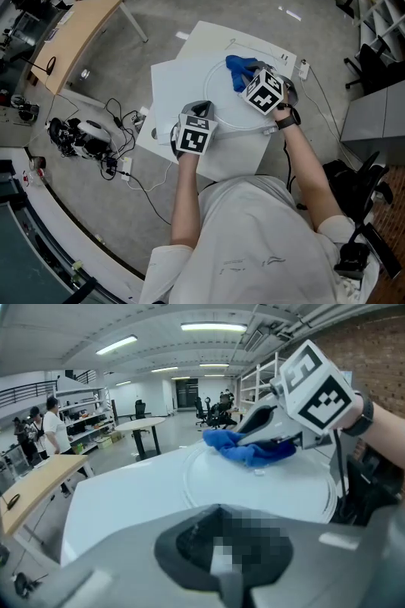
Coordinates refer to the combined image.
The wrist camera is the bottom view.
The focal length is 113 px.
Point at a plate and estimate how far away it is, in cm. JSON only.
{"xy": [292, 492], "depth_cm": 14.5}
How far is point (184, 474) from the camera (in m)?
0.179
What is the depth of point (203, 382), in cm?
523.8
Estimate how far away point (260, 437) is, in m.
0.179
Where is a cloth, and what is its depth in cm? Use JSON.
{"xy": [243, 452], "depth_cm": 19.0}
